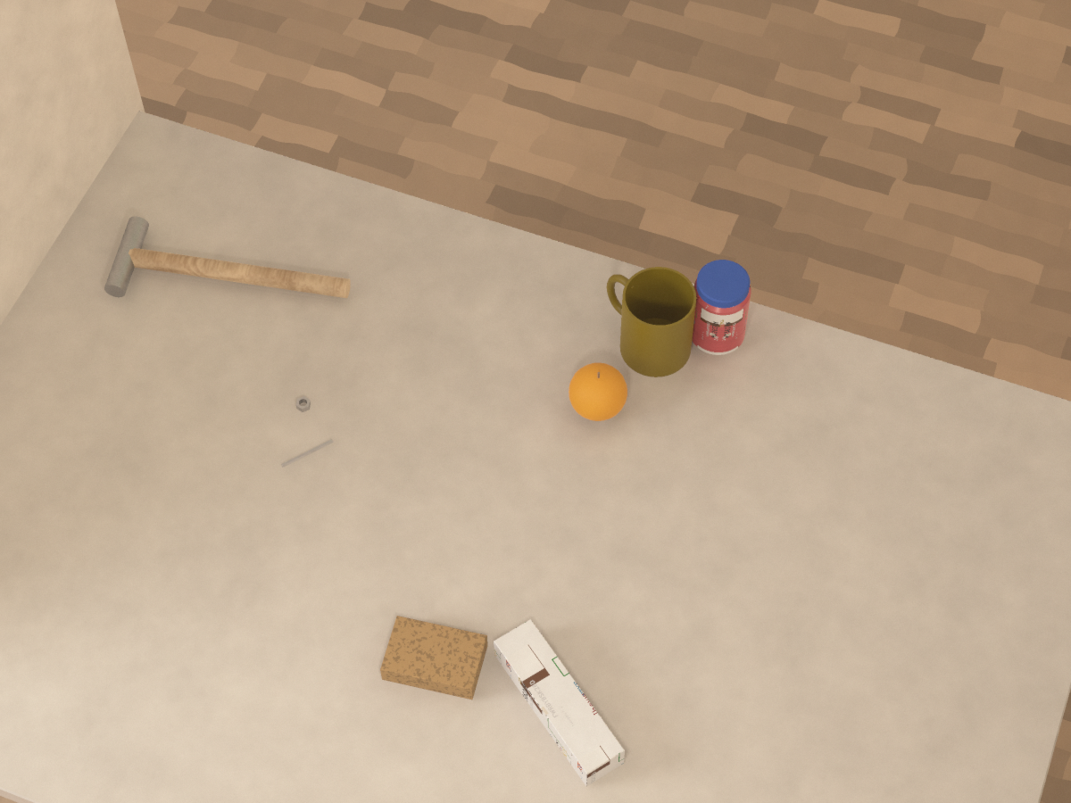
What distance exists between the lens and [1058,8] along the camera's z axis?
4.005 m

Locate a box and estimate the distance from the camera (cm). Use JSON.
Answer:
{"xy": [434, 658], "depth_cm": 223.9}

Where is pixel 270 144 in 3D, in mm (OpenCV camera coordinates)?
(-509, -495, 3837)

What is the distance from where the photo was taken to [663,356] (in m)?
2.430

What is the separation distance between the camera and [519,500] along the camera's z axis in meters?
2.378

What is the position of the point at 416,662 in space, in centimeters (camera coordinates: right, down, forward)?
(-13.4, 29.3, 223.6)

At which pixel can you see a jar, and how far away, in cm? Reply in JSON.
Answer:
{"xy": [721, 307], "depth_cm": 239.5}

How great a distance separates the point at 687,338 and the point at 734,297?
0.268 ft

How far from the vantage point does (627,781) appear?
2.191m

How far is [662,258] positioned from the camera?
3.686m

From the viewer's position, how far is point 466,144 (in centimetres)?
383.3

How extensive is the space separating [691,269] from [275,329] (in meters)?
1.322

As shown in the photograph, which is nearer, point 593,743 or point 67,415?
point 593,743

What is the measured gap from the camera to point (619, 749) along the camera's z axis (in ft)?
7.118

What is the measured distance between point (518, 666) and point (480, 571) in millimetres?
151

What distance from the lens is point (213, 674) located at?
2.262 metres

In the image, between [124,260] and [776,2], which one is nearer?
[124,260]

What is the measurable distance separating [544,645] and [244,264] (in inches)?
25.99

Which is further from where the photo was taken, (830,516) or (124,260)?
(124,260)
